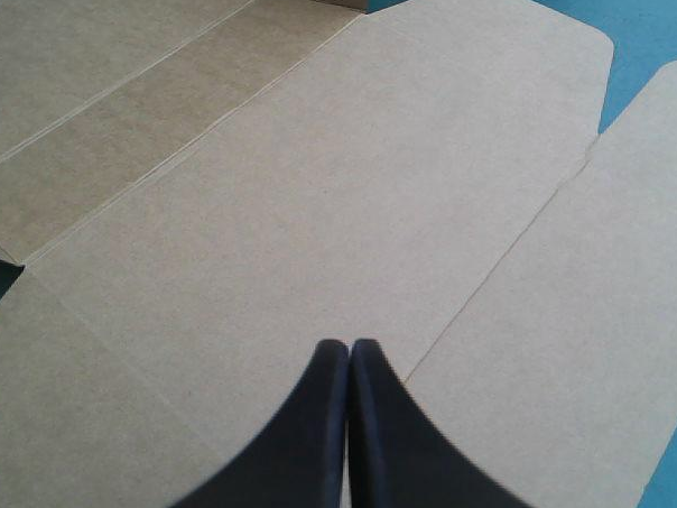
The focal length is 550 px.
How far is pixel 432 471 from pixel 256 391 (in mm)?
190

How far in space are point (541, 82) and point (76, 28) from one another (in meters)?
0.341

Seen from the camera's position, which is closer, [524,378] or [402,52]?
[524,378]

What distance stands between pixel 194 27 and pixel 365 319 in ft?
0.899

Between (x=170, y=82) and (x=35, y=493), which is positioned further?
(x=170, y=82)

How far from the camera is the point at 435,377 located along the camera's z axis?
254 millimetres

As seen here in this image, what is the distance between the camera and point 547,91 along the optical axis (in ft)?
1.172

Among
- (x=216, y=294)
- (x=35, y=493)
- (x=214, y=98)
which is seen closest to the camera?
(x=35, y=493)

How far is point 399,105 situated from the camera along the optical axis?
355mm

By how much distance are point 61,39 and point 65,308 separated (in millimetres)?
237

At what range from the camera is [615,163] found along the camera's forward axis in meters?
0.321

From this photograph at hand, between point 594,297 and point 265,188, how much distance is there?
18.4cm

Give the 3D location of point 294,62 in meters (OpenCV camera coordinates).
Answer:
(-0.031, -0.134, 0.384)

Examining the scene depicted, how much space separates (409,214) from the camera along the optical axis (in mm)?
306

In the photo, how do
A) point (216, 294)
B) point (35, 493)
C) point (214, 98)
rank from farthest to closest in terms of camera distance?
1. point (214, 98)
2. point (216, 294)
3. point (35, 493)

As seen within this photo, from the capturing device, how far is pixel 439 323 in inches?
10.57

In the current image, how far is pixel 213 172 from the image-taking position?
0.329 metres

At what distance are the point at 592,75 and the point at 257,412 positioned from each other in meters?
0.300

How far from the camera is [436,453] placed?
0.078 m

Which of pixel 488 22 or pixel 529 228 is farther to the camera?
pixel 488 22

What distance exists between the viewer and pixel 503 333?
265 millimetres

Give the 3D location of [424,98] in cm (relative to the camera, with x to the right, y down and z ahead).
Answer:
(5.6, -10.2, 35.8)

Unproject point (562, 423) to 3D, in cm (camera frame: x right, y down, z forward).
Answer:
(9.5, 7.2, 24.1)
